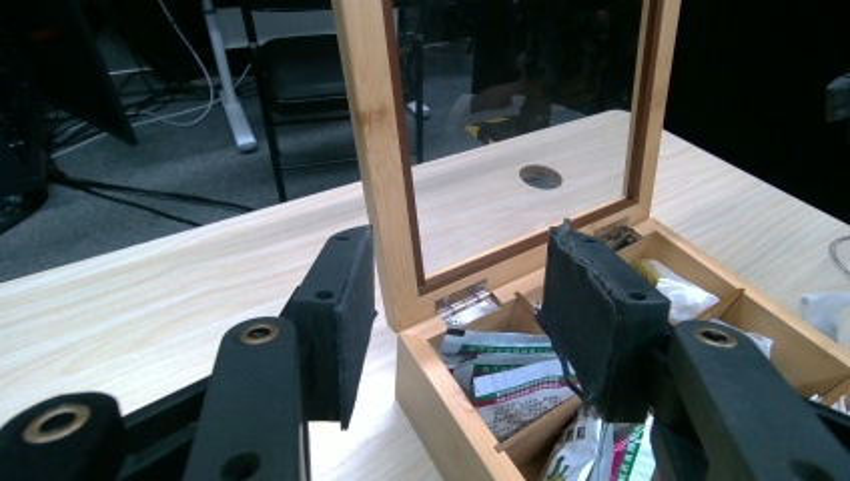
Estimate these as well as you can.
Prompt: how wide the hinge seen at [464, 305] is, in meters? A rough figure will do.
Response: About 0.02 meters

